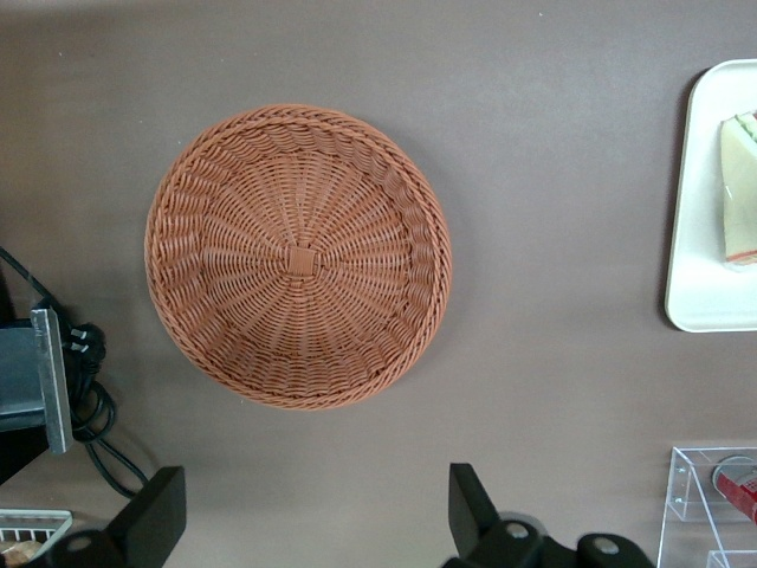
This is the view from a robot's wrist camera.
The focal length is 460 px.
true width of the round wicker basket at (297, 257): 11.3 inches
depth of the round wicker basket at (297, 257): 18.6 inches
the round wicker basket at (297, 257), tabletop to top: 2.1 inches
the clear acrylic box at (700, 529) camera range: 21.7 inches
